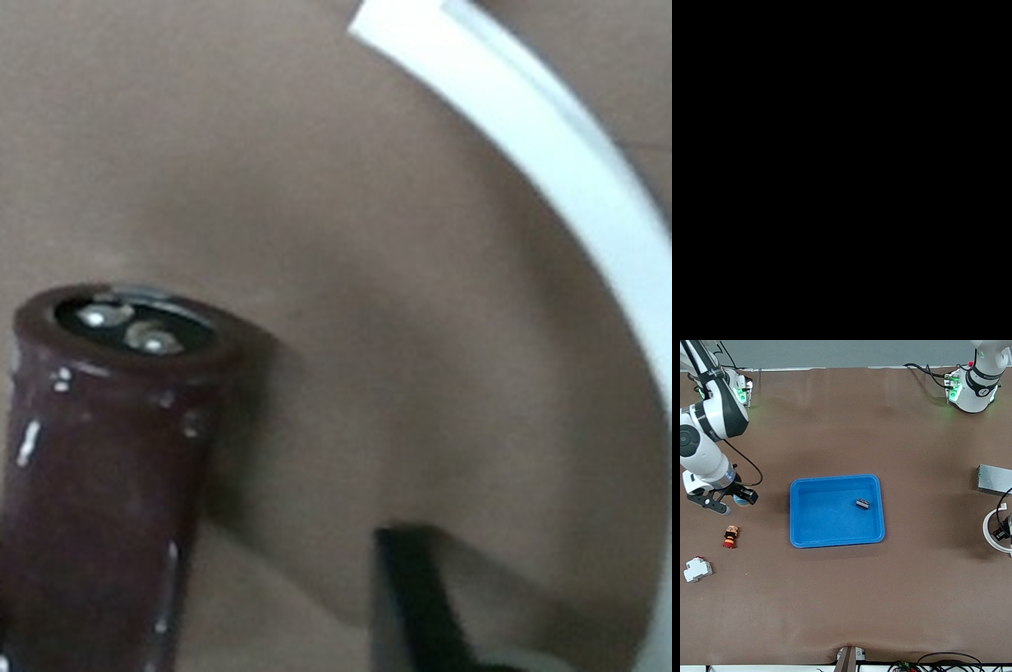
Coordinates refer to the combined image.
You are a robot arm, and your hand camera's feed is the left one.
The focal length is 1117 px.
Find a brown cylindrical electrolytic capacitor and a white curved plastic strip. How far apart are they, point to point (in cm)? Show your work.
Brown cylindrical electrolytic capacitor: at (104, 529), depth ≈ 13.7 cm
White curved plastic strip: at (642, 328), depth ≈ 12.1 cm
Gap across the image ≈ 6.6 cm
Depth gap = 13.7 − 12.1 = 1.6 cm
Distance = √(gap across the image² + depth gap²) = √(6.6² + 1.6²) = 6.8 cm
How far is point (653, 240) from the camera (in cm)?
12.0
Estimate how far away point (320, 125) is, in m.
0.146
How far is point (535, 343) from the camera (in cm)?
14.5
